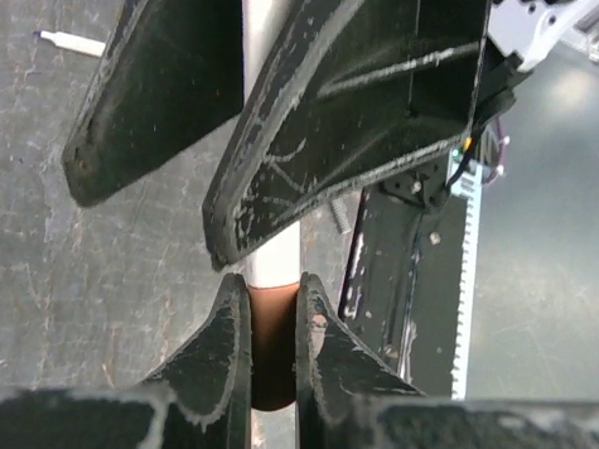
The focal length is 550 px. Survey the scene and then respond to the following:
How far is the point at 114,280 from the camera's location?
42.4cm

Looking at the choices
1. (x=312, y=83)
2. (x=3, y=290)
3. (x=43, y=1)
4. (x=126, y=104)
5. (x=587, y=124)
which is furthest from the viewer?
(x=587, y=124)

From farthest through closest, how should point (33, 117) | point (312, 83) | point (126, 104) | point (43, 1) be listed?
point (43, 1) > point (33, 117) > point (126, 104) > point (312, 83)

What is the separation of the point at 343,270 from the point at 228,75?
366 millimetres

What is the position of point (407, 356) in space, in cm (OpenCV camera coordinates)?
(9.6, 11.7, 48.8)

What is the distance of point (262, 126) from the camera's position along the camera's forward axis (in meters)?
0.097

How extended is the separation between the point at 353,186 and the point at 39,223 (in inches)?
14.36

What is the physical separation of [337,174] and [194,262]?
0.348m

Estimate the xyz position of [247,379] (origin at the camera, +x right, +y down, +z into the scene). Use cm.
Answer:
(-0.8, 2.3, 8.0)

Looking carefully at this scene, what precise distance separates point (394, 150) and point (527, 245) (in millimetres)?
511

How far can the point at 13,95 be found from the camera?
1.476 ft

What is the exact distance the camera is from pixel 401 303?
50.8 centimetres

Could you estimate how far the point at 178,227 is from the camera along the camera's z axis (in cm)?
45.9

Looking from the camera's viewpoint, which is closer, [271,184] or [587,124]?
[271,184]

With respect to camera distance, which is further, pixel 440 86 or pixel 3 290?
pixel 3 290

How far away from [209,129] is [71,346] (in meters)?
0.307

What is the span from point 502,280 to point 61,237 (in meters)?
0.420

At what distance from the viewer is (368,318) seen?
0.491 meters

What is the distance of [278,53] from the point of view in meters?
0.101

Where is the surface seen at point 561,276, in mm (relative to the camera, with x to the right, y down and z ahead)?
(281, 56, 593)

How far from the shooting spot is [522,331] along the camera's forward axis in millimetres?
545

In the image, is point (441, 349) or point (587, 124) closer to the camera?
point (441, 349)

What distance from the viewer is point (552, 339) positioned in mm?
555
